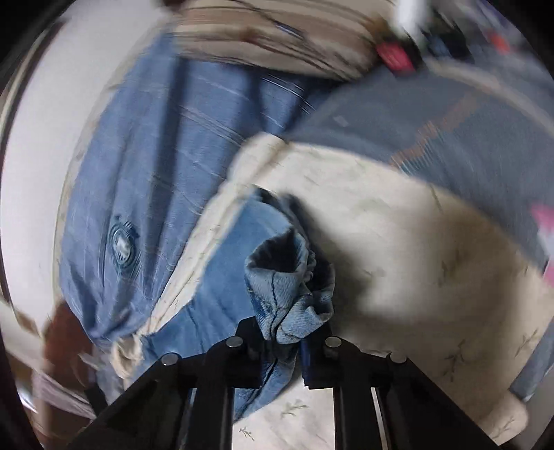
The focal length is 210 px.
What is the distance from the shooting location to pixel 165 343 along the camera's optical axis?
279 millimetres

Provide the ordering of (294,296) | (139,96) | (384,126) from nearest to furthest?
(294,296), (384,126), (139,96)

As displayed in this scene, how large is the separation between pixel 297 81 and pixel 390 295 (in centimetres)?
40.2

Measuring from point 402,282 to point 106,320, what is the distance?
79.5 centimetres

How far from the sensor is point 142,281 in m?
0.477

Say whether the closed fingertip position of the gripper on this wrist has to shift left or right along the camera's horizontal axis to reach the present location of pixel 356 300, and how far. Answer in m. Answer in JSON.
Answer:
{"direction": "right", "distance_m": 0.047}

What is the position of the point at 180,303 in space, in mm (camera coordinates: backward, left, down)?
(-353, 186, 111)

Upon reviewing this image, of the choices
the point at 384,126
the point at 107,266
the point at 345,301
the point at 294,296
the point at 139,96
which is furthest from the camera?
the point at 107,266

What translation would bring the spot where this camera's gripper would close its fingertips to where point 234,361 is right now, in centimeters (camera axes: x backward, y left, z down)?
(5.2, 2.0, 1.2)

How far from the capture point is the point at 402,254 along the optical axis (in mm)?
115

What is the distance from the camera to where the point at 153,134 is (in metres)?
0.350

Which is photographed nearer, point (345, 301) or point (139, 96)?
point (345, 301)

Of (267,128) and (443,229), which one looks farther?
(267,128)

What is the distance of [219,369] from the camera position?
6.6 cm

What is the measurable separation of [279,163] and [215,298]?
0.185m

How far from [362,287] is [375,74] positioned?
0.308 meters

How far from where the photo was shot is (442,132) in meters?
0.118

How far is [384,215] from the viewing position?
0.134 m

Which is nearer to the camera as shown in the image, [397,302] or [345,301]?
[397,302]

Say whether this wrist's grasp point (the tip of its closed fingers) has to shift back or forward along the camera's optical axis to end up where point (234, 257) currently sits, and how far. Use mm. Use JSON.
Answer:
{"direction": "forward", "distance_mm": 67}

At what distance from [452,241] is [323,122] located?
23.4cm

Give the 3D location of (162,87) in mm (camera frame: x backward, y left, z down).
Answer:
(-312, 256, -340)

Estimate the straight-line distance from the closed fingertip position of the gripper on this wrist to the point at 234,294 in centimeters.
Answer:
7.2

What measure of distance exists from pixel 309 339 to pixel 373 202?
10.8 cm

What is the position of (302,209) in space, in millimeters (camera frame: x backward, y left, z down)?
(-200, -20, -33)

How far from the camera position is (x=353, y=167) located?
17.4 centimetres

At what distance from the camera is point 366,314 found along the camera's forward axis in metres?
0.118
